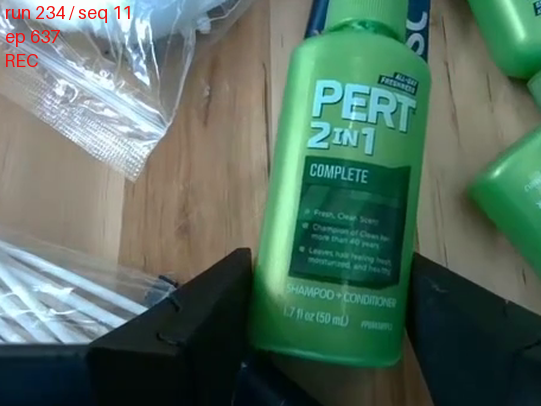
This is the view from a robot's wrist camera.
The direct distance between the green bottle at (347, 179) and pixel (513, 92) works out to 8 centimeters.
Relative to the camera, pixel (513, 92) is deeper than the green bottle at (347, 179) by 3 centimeters.
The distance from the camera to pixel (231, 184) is 11 centimeters.
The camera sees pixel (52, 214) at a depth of 10 centimeters.
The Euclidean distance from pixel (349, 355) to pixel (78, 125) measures 9 centimeters.
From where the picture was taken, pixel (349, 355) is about 8 centimeters away.
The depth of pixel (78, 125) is 11 centimeters.
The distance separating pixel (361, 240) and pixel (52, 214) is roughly 8 centimeters.
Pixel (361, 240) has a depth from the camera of 8 centimeters.
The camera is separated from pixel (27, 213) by 10 centimeters.
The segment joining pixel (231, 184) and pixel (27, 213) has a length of 5 centimeters.
